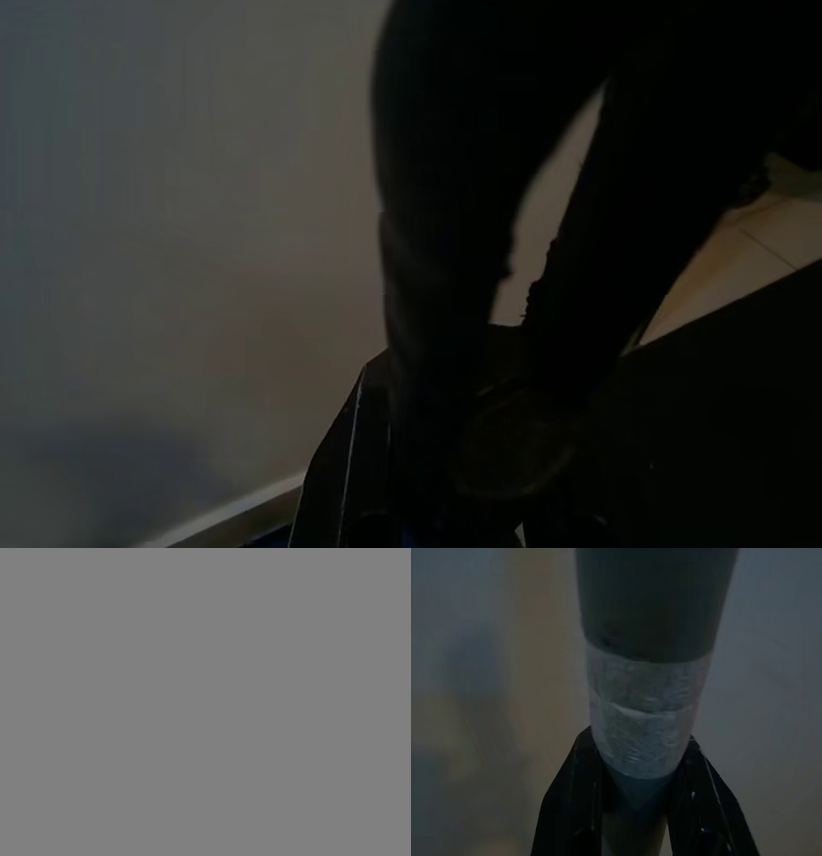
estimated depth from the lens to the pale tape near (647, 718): 6.2 centimeters
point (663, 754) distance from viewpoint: 6.9 centimeters
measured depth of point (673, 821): 7.9 centimeters
